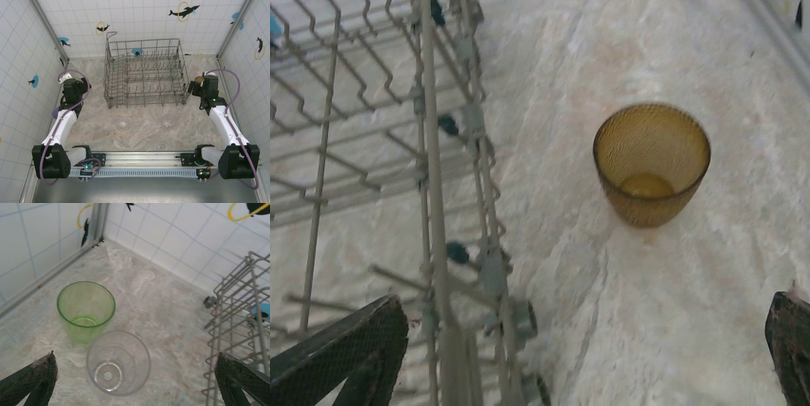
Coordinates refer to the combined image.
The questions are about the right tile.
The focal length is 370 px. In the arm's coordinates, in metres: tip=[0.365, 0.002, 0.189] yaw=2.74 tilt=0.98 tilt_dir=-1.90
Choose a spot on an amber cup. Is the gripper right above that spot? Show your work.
Amber cup: at (650, 164)
Where the gripper would land: (613, 362)
Offset right in the image ≈ 0.037 m
Offset up in the image ≈ 0.144 m
Image right, in the arm's axes = (cos(yaw), sin(yaw)) = (cos(2.74), sin(2.74)) = (-0.920, 0.391)
Image up, in the arm's axes = (-sin(yaw), cos(yaw)) = (-0.391, -0.920)
Move = offset right × image right + offset up × image up = 0.037 × (-0.920, 0.391) + 0.144 × (-0.391, -0.920) = (-0.090, -0.118) m
Goal = tip + move = (0.365, 0.002) + (-0.090, -0.118) = (0.275, -0.116) m
Length of the move = √((-0.090)² + (-0.118)²) = 0.148 m
Lined up (within 0.02 m)? 0.148 ≥ 0.02, so no
